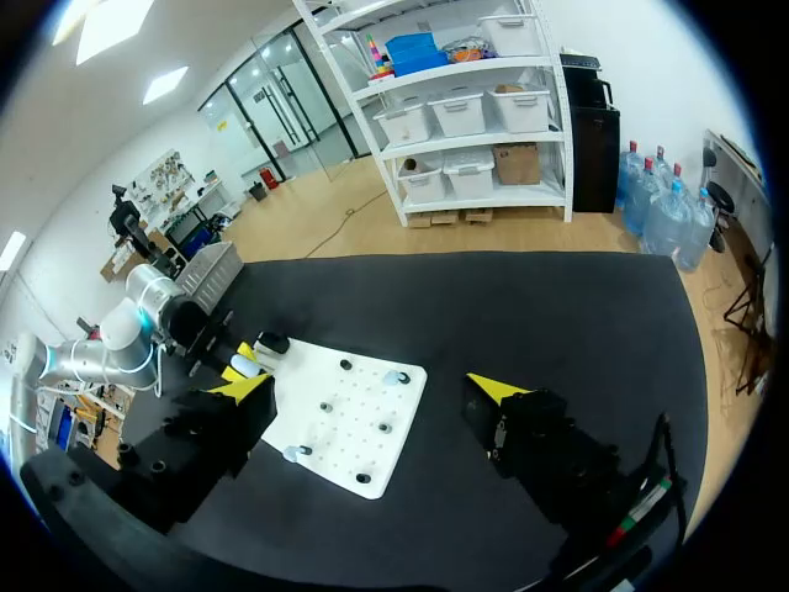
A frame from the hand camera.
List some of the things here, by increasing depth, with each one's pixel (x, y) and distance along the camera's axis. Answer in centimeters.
1. white pegboard: [354, 413]; 27.3 cm
2. gray plastic basket: [211, 271]; 56.5 cm
3. white storage bin: [527, 110]; 88.7 cm
4. white metal shelf: [496, 133]; 107.6 cm
5. white storage bin: [457, 111]; 107.7 cm
6. white storage bin: [406, 122]; 125.1 cm
7. white metal shelf: [545, 193]; 128.9 cm
8. brown cardboard box: [517, 164]; 130.9 cm
9. white storage bin: [469, 170]; 133.1 cm
10. white storage bin: [428, 186]; 153.2 cm

